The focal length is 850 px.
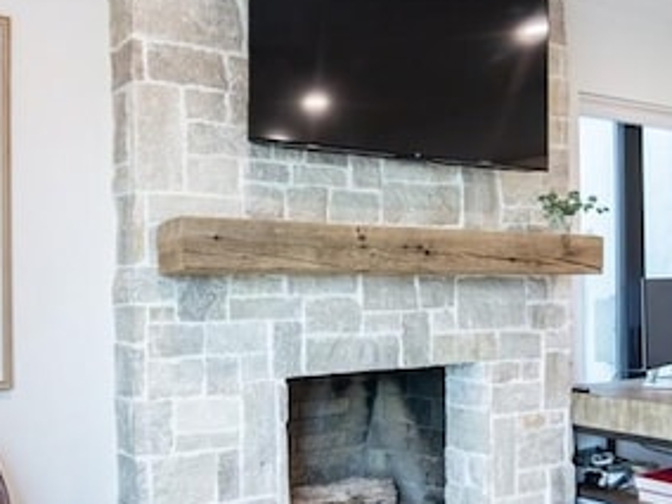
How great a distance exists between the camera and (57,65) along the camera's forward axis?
8.31 ft

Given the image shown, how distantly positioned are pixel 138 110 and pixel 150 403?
2.79ft

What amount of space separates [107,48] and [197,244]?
73cm

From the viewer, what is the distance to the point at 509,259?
3.02 m

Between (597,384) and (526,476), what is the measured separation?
669 mm

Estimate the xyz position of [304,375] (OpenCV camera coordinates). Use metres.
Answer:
(-0.10, 0.40, 2.74)

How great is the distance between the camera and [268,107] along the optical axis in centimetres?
266

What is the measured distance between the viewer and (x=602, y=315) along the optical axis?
13.0ft

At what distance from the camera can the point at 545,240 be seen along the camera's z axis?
3.12 meters

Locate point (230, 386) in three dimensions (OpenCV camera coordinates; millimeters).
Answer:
(-323, 415, 2576)

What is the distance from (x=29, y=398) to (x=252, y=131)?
3.39ft

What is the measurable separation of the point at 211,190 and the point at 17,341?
720 mm

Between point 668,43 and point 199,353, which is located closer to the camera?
point 199,353

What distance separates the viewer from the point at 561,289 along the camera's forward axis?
3.44m

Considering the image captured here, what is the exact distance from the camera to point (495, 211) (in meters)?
3.26

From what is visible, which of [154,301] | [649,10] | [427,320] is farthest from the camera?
[649,10]

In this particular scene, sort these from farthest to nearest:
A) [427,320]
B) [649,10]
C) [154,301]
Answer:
1. [649,10]
2. [427,320]
3. [154,301]

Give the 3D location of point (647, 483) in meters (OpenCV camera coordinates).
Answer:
(1.19, 0.89, 3.21)

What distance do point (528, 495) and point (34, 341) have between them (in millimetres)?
1935

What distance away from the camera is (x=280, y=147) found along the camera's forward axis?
2749mm

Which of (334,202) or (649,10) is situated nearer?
(334,202)

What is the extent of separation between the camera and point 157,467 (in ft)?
7.96

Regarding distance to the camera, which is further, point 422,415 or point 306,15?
point 422,415
